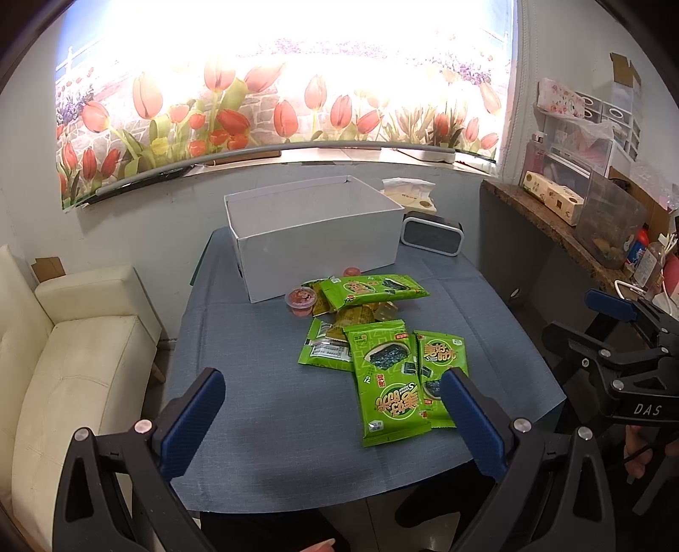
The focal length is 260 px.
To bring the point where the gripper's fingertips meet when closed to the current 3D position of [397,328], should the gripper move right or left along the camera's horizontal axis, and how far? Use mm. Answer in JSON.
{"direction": "right", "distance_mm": 77}

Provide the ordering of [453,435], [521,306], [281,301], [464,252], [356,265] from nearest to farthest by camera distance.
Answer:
1. [453,435]
2. [281,301]
3. [356,265]
4. [464,252]
5. [521,306]

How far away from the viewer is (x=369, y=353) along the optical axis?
29.6cm

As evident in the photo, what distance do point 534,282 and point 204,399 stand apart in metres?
1.608

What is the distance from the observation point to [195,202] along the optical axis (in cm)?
64.0

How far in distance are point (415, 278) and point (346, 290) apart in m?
0.197

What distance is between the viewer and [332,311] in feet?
1.271

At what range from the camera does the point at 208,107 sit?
455 mm

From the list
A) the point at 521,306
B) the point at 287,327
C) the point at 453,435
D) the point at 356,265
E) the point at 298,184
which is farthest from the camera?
the point at 521,306

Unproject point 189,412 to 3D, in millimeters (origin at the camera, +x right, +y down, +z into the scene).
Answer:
(-51, 42, 74)

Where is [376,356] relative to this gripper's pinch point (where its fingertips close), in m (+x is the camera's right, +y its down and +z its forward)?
(0.048, 0.039, 0.164)

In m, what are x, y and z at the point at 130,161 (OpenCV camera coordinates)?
(-0.537, -0.347, 0.459)

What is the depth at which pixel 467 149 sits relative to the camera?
708 millimetres

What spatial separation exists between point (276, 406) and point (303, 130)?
24.33 inches

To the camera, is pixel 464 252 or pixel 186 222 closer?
pixel 186 222

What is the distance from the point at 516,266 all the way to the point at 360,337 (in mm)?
1154

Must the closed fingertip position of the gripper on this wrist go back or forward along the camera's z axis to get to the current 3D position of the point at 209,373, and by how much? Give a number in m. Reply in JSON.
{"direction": "back", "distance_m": 0.035}

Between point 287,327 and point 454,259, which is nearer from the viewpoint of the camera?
point 287,327

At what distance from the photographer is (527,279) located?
44.71 inches

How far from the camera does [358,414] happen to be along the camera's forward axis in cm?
28.1

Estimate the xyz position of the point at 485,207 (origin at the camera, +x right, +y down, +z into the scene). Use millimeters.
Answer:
(556, -319, 811)

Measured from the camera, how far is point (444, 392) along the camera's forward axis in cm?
10.4

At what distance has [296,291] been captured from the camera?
0.393 m

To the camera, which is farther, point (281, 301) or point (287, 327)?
point (281, 301)

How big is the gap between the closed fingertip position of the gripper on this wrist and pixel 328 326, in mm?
238

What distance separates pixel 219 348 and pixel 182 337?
0.072 meters

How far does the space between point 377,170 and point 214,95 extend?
1.608 feet
